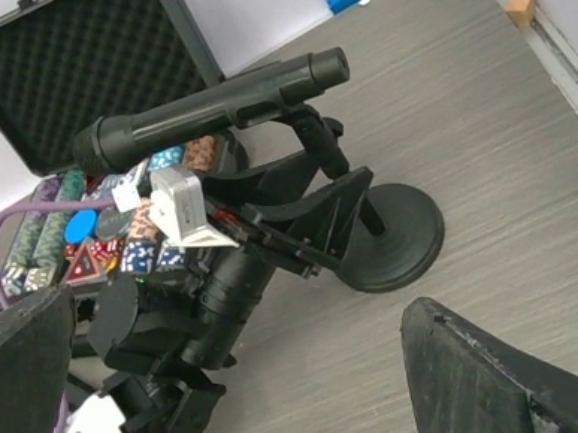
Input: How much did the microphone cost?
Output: Can't tell from the photo.
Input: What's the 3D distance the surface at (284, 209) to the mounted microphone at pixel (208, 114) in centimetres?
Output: Close to 9.1 cm.
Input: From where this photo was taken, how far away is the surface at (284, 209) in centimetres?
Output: Roughly 48.7 cm from the viewpoint.
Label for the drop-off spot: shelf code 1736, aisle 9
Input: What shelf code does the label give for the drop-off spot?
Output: The label gives shelf code 1736.
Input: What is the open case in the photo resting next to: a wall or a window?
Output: A white wall-like surface.
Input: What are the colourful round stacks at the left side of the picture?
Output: They look like stacks of poker chips in an open case.
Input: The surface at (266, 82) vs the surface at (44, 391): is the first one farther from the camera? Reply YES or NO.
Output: YES.
